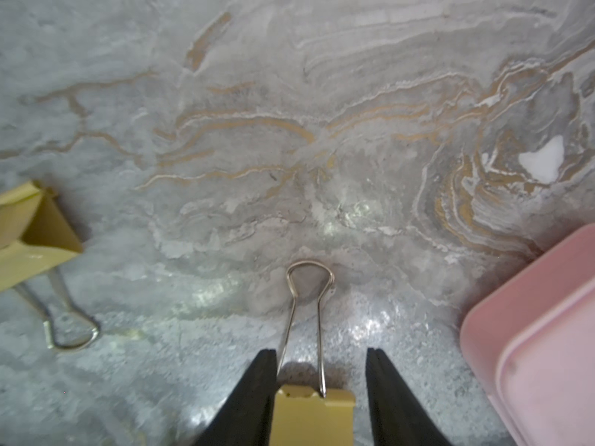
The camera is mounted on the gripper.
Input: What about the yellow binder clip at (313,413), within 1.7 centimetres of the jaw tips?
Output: no
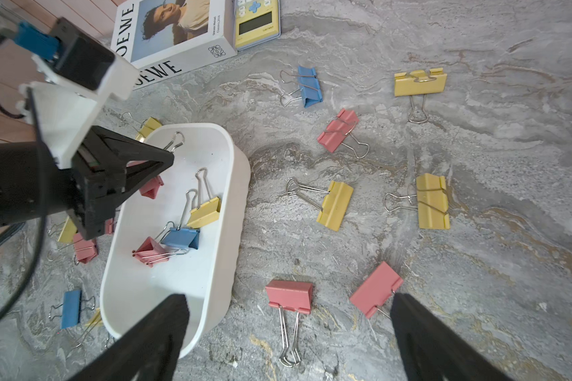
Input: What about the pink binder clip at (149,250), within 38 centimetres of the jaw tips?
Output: yes
